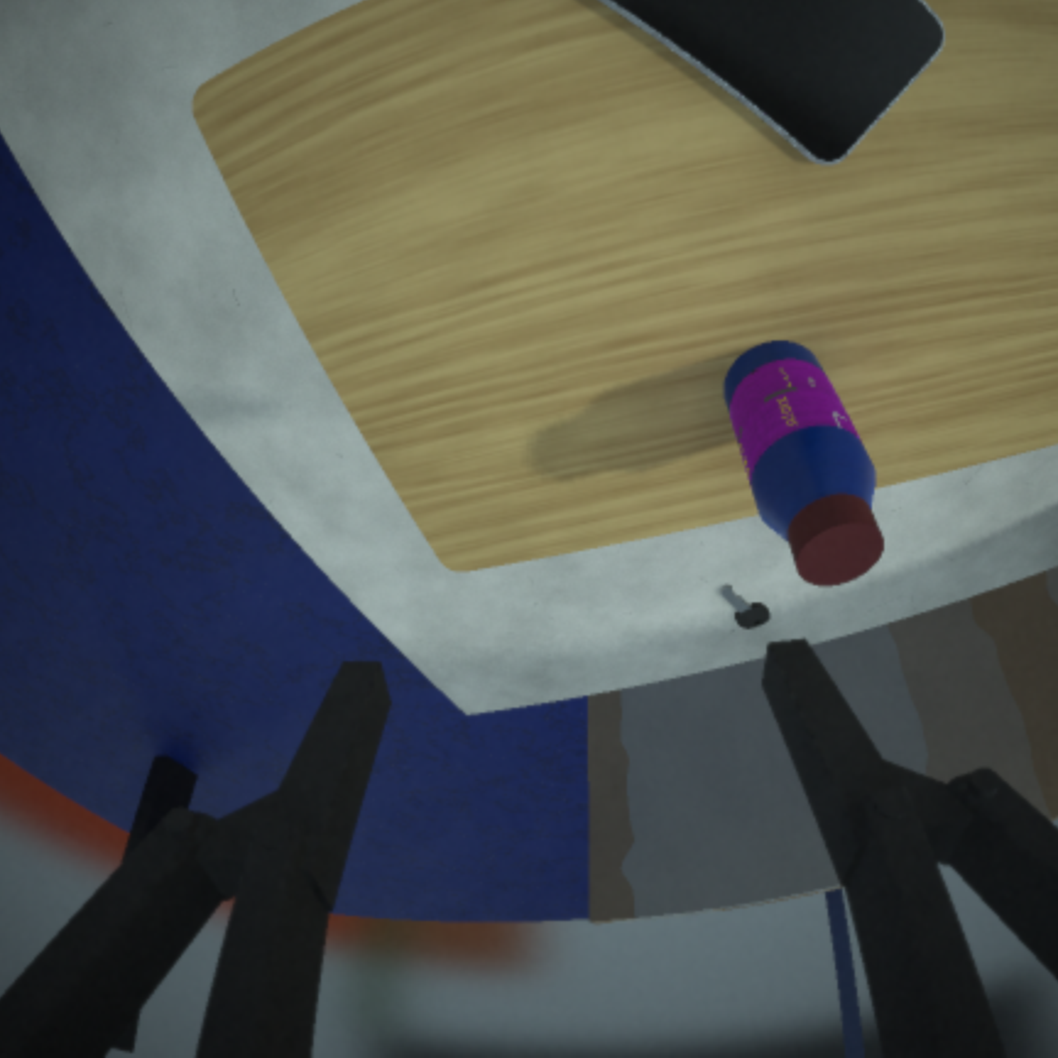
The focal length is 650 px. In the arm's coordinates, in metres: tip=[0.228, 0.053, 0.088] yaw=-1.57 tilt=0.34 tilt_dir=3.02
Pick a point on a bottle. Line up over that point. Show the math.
Bottle: at (804, 461)
Spot straight below the gripper: (576, 278)
Gap right in the image ≈ 0.073 m
Gap up in the image ≈ -0.031 m
Image right, in the arm's axes = (cos(yaw), sin(yaw)) = (cos(-1.57), sin(-1.57)) = (0.001, -1.000)
Image up, in the arm's axes = (-sin(yaw), cos(yaw)) = (1.000, 0.001)
Move = gap right × image right + gap up × image up = 0.073 × (0.001, -1.000) + (-0.031) × (1.000, 0.001) = (-0.031, -0.073) m
Target = tip + move = (0.228, 0.053) + (-0.031, -0.073) = (0.197, -0.020) m
Distance to move = √((-0.031)² + (-0.073)²) = 0.079 m
Already lined up (within 0.02 m)? 0.079 ≥ 0.02, so no
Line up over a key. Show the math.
Key: at (745, 611)
Spot straight below the gripper: (576, 278)
Gap right in the image ≈ 0.094 m
Gap up in the image ≈ -0.202 m
Image right, in the arm's axes = (cos(yaw), sin(yaw)) = (cos(-1.57), sin(-1.57)) = (0.001, -1.000)
Image up, in the arm's axes = (-sin(yaw), cos(yaw)) = (1.000, 0.001)
Move = gap right × image right + gap up × image up = 0.094 × (0.001, -1.000) + (-0.202) × (1.000, 0.001) = (-0.202, -0.094) m
Target = tip + move = (0.228, 0.053) + (-0.202, -0.094) = (0.026, -0.041) m
Distance to move = √((-0.202)² + (-0.094)²) = 0.223 m
Already lined up (within 0.02 m)? 0.223 ≥ 0.02, so no
